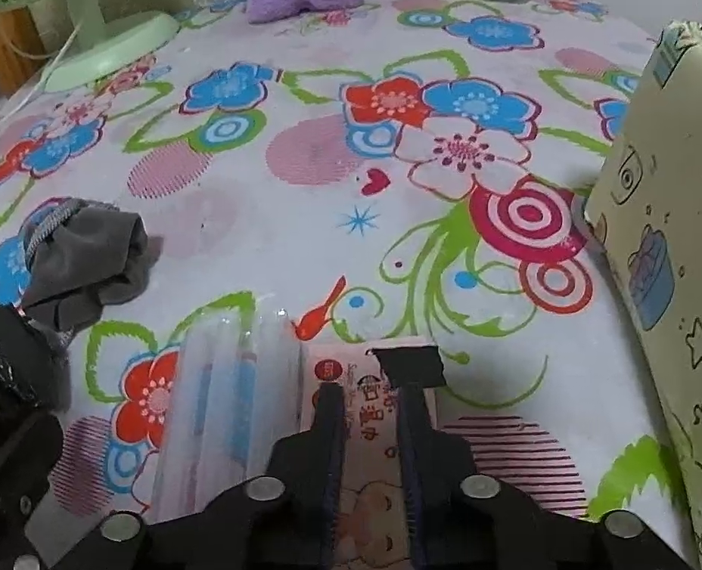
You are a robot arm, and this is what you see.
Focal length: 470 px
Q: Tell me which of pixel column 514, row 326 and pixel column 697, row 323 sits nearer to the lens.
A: That would be pixel column 697, row 323.
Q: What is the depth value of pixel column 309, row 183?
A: About 22cm.
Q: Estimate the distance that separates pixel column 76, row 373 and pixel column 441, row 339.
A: Just about 14cm.
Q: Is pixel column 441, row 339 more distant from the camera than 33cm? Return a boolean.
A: false
